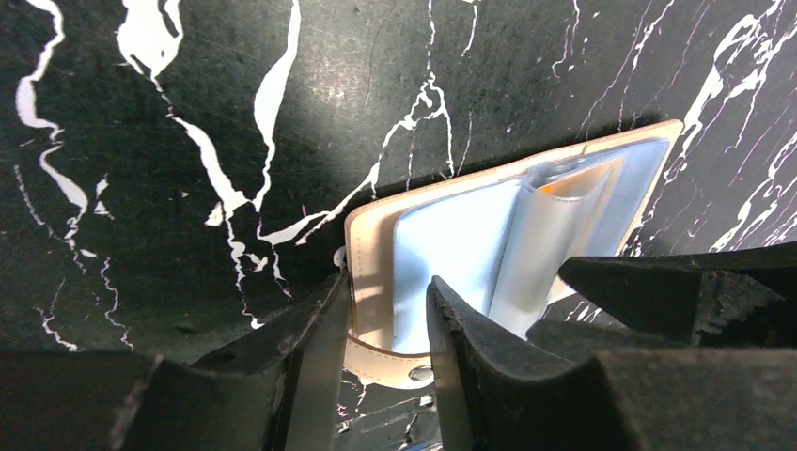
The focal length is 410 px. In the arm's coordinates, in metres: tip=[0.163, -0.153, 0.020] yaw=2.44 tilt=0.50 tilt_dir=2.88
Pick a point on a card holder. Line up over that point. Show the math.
Card holder: at (385, 359)
Spot straight below the gripper: (384, 277)
Offset right in the image ≈ -0.001 m
Offset up in the image ≈ -0.043 m
Image right, in the arm's axes = (cos(yaw), sin(yaw)) = (cos(2.44), sin(2.44)) = (-0.764, 0.645)
Image up, in the arm's axes = (-sin(yaw), cos(yaw)) = (-0.645, -0.764)
Move = offset right × image right + offset up × image up = -0.001 × (-0.764, 0.645) + (-0.043) × (-0.645, -0.764) = (0.028, 0.032) m
New position = tip + move = (0.163, -0.153) + (0.028, 0.032) = (0.191, -0.121) m
Length of the move = √(0.028² + 0.032²) = 0.043 m
Already lined up (within 0.02 m)? 0.043 ≥ 0.02, so no
